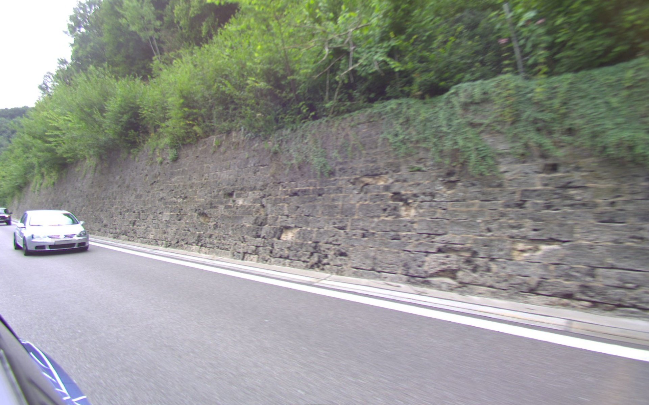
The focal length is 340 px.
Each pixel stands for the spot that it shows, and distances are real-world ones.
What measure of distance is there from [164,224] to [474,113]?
11021 millimetres

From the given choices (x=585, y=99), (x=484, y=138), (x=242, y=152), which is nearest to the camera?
(x=585, y=99)

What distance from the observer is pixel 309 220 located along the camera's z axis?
25.4ft

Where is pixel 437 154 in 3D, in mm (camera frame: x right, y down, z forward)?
(2107, -819, 6004)

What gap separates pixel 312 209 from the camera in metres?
7.71

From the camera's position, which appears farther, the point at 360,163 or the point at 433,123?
the point at 360,163

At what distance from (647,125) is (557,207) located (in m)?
1.38

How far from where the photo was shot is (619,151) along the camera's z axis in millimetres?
4408

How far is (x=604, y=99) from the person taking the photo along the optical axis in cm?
459

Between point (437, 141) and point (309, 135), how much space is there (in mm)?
3343

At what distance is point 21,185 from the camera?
45.2m

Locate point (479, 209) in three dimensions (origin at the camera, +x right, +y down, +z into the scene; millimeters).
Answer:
(2524, 130, 5309)

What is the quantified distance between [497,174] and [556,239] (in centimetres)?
124

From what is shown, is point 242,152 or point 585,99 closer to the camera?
point 585,99

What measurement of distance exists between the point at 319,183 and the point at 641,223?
542 cm

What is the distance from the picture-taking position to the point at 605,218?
4342 millimetres

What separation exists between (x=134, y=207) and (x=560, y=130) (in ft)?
51.1

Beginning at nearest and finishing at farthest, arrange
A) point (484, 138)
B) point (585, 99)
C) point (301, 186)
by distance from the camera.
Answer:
point (585, 99) < point (484, 138) < point (301, 186)

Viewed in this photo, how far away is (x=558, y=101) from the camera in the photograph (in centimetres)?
497

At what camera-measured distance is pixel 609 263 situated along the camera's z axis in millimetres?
4224

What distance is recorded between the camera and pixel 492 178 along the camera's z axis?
541cm

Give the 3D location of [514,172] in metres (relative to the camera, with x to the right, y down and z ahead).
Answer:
(3.00, -0.43, 5.19)
